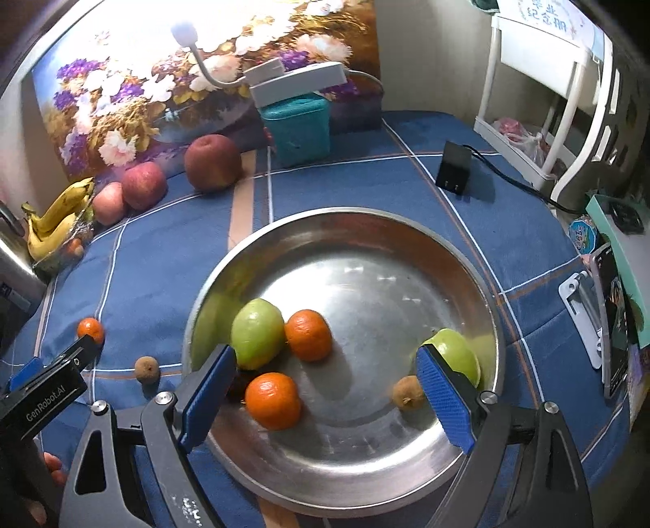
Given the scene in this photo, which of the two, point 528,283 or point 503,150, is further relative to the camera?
point 503,150

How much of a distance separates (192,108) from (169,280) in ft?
0.849

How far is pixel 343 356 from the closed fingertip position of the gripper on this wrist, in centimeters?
5.9

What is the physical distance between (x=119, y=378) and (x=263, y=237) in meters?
0.210

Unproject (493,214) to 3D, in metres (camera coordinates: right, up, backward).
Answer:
(0.204, 0.077, -0.241)

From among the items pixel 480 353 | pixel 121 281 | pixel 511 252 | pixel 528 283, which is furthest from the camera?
pixel 121 281

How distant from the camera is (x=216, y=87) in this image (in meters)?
0.253

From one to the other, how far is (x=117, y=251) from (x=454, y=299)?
1.350ft

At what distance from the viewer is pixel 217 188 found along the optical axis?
28.3 centimetres

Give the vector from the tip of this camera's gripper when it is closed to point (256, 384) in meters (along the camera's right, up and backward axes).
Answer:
(-0.044, -0.030, -0.014)

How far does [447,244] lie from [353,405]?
0.145 metres

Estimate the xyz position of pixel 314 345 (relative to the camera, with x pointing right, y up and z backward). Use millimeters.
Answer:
(-6, -43, -158)

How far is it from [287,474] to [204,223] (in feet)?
0.860

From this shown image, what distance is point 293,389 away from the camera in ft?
0.482

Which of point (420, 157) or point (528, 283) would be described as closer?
point (528, 283)

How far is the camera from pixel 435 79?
340 millimetres

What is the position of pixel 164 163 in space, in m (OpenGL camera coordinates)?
(-0.262, 0.190, -0.316)

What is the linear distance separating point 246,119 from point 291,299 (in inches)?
11.24

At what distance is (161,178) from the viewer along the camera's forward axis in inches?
11.47

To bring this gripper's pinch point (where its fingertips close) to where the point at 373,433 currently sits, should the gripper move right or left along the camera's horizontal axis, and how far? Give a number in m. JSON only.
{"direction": "right", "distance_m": 0.034}

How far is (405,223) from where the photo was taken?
19.8cm

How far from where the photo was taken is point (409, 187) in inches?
10.58

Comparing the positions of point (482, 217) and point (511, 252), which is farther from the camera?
point (482, 217)

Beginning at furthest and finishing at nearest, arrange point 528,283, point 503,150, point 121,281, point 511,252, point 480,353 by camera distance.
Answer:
1. point 503,150
2. point 121,281
3. point 511,252
4. point 528,283
5. point 480,353

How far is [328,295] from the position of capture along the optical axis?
20.9 centimetres

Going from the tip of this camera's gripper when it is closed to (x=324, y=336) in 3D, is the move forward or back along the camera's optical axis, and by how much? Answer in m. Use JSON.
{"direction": "forward", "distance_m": 0.031}

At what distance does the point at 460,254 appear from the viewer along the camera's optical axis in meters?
0.179
